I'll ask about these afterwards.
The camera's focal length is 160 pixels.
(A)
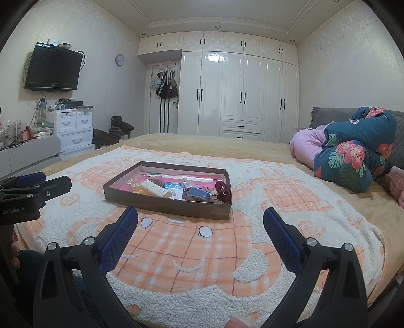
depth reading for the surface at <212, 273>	16.8 centimeters.
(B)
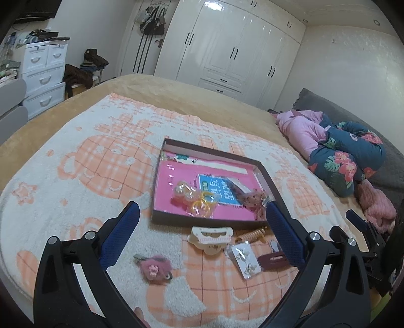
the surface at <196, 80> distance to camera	241.4 centimeters.
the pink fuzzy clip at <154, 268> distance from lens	14.7 centimeters.
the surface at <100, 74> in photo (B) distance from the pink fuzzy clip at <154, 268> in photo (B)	255.0 centimeters.
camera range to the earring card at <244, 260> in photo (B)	21.1 centimeters.
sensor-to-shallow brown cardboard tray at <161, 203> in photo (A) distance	30.5 centimeters.
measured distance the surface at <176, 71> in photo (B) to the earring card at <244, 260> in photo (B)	271.7 centimeters.
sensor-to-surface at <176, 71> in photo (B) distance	229.2 centimeters.
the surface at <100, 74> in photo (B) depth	169.5 centimeters.
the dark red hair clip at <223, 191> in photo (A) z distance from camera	34.6 centimeters.
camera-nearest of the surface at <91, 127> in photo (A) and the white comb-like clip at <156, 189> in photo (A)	The white comb-like clip at <156, 189> in photo (A).
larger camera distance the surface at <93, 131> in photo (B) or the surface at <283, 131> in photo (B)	The surface at <283, 131> in photo (B).
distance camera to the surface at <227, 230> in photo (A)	26.8 centimeters.
